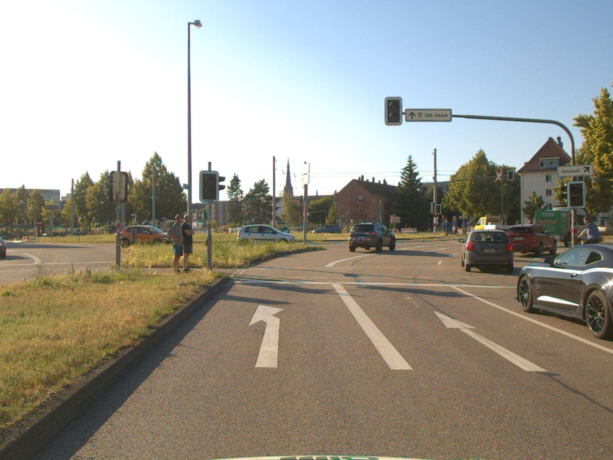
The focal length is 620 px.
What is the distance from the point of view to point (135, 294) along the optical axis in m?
11.7

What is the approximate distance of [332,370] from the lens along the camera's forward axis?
263 inches

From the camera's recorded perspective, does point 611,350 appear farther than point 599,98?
No

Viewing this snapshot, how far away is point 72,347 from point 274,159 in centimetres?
6411

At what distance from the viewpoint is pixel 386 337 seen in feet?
28.4

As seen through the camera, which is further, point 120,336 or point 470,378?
point 120,336

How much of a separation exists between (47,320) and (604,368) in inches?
285

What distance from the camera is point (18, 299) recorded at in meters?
11.3

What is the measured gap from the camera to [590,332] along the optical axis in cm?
958

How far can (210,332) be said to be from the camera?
8.81 meters

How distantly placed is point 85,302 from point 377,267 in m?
13.6

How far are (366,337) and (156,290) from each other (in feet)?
18.3

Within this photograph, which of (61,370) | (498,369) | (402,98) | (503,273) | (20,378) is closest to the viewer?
(20,378)

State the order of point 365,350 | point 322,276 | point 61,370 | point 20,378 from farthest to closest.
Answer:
point 322,276
point 365,350
point 61,370
point 20,378

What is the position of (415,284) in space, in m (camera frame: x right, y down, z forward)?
(2.91, 1.39, 16.57)

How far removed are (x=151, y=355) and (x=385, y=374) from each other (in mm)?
2713

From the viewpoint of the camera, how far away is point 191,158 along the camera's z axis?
25.9m

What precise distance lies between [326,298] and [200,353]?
626 cm

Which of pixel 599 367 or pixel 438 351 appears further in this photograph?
pixel 438 351

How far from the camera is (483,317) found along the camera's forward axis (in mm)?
10805

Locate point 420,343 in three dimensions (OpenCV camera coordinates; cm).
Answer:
(153, 144, 833)

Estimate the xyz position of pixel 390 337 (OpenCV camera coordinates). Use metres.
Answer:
(1.18, 1.44, 8.67)

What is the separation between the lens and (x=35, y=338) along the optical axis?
23.6ft
